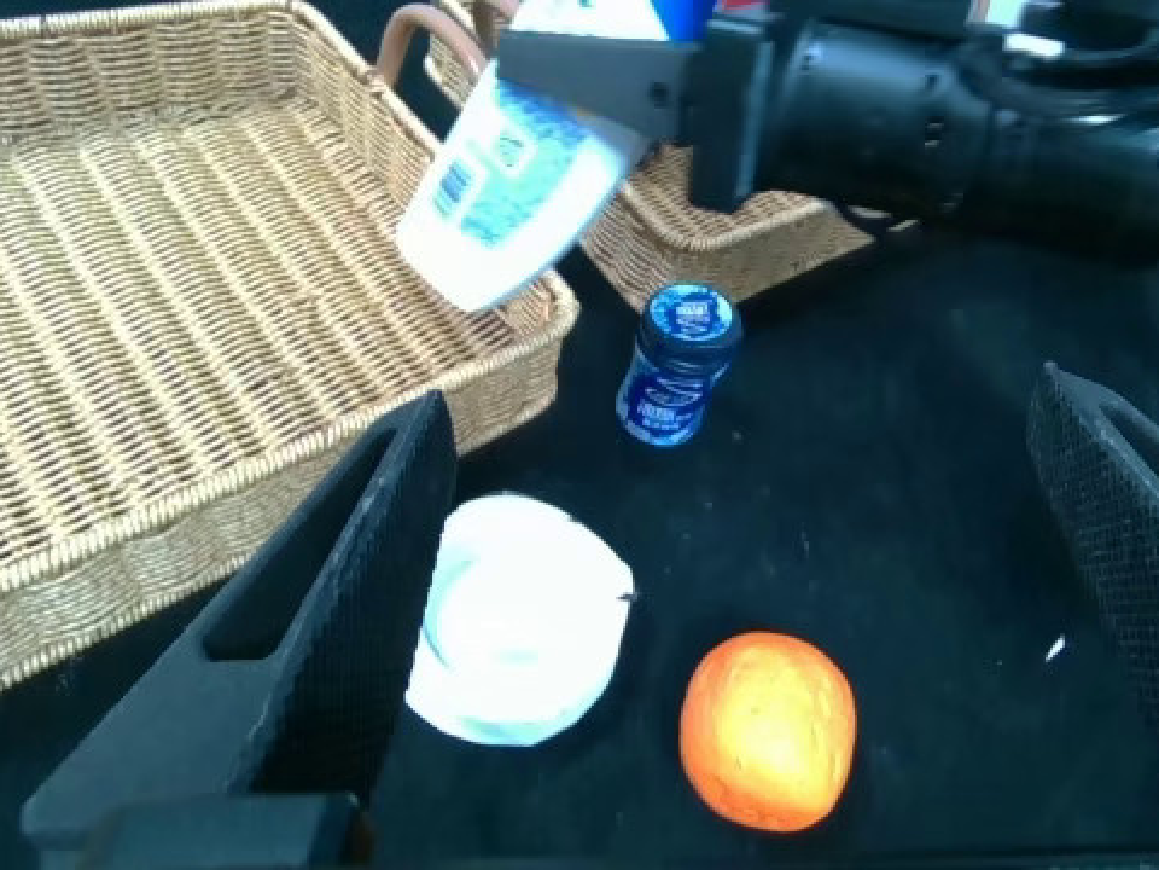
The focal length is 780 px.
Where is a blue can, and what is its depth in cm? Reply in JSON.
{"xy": [689, 322], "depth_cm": 38.0}
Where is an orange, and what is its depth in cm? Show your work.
Pixel: (771, 699)
Edge pixels: (682, 732), (855, 732)
Size in the image = 855 - 682 = 173 px
True size ≈ 6.8 cm
Depth = focal length * true size / size in the image = 780 * 6.8 / 173 = 30.7 cm
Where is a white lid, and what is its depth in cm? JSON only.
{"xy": [530, 583], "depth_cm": 34.6}
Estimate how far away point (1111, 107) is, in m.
0.202
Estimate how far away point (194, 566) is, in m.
0.314
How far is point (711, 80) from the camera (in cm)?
20.2
